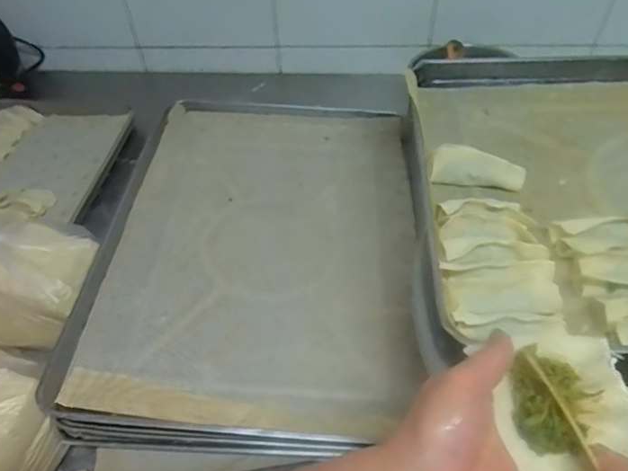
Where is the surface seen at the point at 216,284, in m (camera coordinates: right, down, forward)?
(-0.123, 0.062, 0.630)

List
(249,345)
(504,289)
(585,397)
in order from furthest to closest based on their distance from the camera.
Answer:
(249,345)
(504,289)
(585,397)

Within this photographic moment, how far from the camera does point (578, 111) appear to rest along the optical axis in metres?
0.64

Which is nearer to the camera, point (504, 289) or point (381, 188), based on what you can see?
point (504, 289)

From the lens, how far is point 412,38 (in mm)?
1035

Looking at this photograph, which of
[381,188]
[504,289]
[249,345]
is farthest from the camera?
[381,188]

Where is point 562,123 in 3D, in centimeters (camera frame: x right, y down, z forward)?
(29.8, -13.4, 63.2)

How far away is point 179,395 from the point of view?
0.51 m

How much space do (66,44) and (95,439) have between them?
96.4 cm

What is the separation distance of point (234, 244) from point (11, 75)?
0.72m

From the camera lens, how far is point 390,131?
878 mm

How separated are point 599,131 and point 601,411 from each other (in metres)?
0.41

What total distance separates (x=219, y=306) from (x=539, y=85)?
0.50m

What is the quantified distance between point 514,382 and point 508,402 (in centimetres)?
1.4

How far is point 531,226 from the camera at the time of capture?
0.54 metres

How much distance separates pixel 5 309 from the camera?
547 mm

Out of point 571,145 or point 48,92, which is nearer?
point 571,145

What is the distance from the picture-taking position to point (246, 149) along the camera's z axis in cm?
81.3

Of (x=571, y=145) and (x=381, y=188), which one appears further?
(x=381, y=188)

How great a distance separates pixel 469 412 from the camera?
293 millimetres

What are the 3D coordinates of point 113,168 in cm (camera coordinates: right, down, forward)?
(-34.9, -11.7, 87.0)

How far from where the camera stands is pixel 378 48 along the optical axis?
3.485ft

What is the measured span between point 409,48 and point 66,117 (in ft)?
2.26
